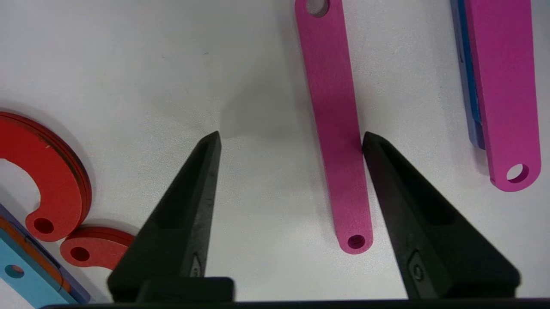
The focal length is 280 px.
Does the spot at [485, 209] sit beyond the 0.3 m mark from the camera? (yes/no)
no
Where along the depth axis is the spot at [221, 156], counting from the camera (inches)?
5.3 in
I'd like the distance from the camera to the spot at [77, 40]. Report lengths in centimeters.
11.5 cm
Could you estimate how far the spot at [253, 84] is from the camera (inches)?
4.8 in
